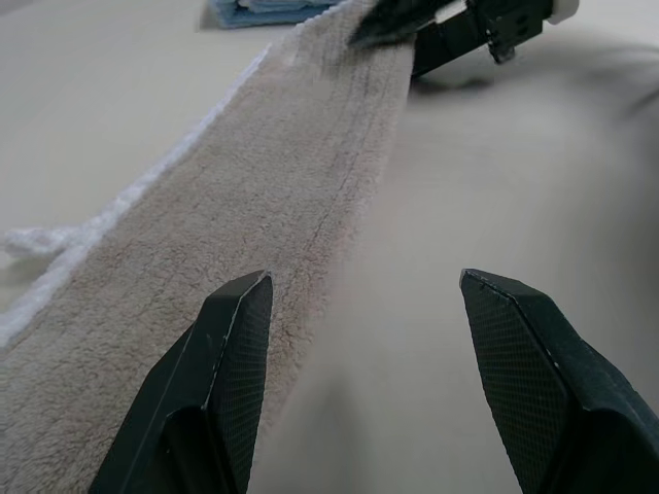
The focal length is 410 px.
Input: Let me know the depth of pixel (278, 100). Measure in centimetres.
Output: I'd say 23.3cm.
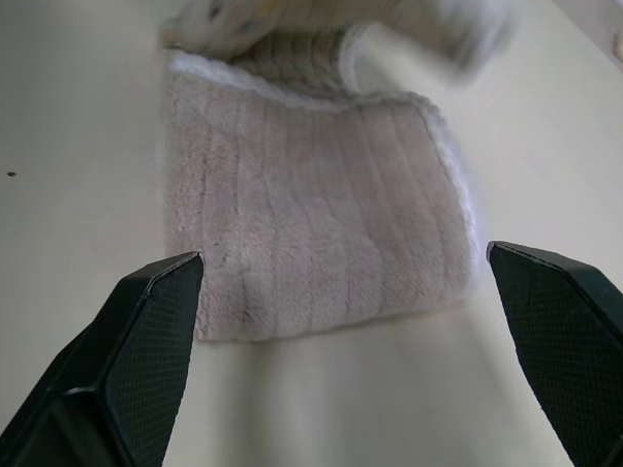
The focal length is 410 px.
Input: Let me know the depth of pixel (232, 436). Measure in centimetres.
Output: I'd say 11.9cm.
